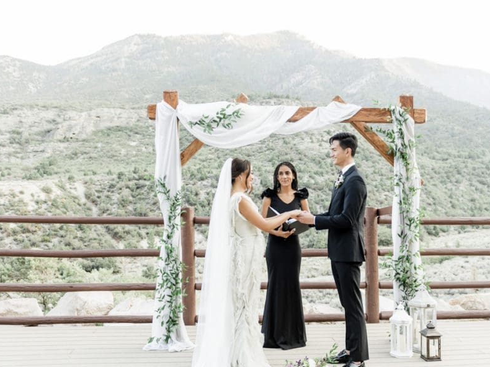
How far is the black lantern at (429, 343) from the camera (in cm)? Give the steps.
Endpoints: (430, 320), (431, 360)
True size: about 34.6 cm
Size in pixels = sqrt((431 - 430)^2 + (360 - 320)^2) = 40 px
Focal length: about 490 px
Distance from the camera = focal length * true size / size in pixels = 490 * 34.6 / 40 = 423.9 cm
